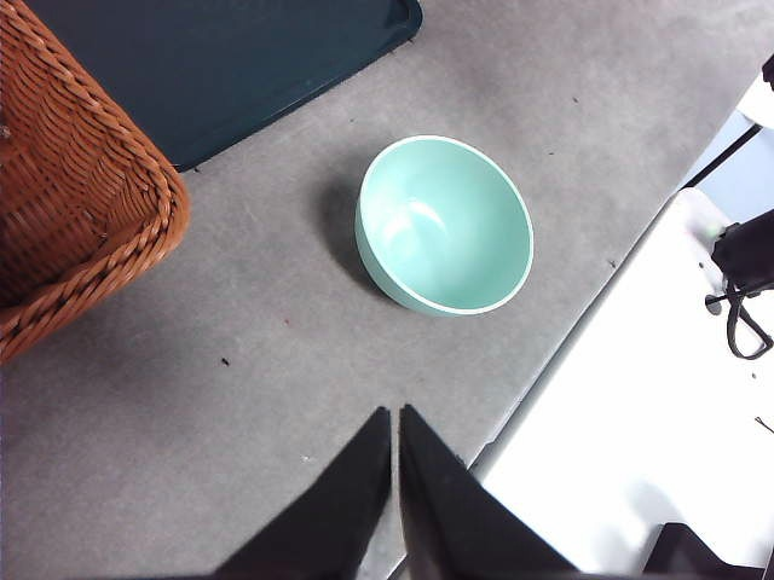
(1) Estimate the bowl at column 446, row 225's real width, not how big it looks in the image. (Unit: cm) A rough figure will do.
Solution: 12 cm
